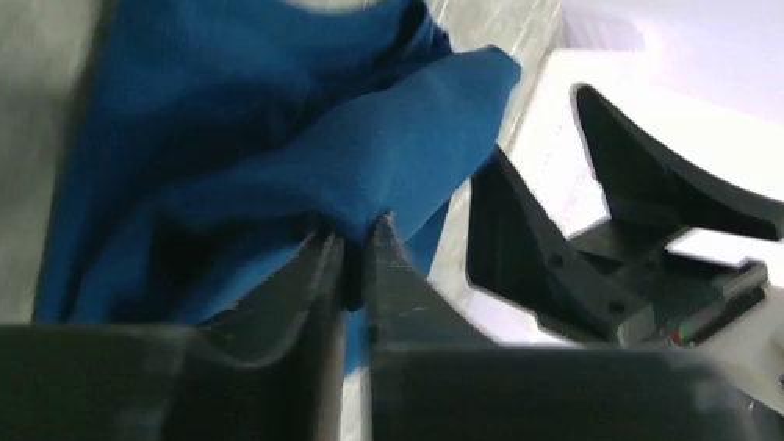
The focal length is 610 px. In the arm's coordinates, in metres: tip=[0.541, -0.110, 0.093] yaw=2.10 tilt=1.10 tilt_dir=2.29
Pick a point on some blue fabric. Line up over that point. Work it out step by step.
Blue fabric: pixel (252, 118)
Where the gripper would land: (251, 181)
Offset right in the picture ≈ 0.038 m
Offset up in the picture ≈ -0.016 m, after correcting for the viewing angle (in raw pixels, the point is above the landing spot)
Picture right, in the arm's axes = (cos(yaw), sin(yaw)) = (cos(2.10), sin(2.10)) = (-0.505, 0.863)
Picture up, in the arm's axes = (-sin(yaw), cos(yaw)) = (-0.863, -0.505)
Move = offset right × picture right + offset up × picture up = 0.038 × (-0.505, 0.863) + (-0.016) × (-0.863, -0.505) = (-0.005, 0.041) m
Target = tip + move = (0.541, -0.110) + (-0.005, 0.041) = (0.536, -0.069) m
Length of the move = √((-0.005)² + 0.041²) = 0.041 m
Already lined up (within 0.02 m)? 0.041 ≥ 0.02, so no
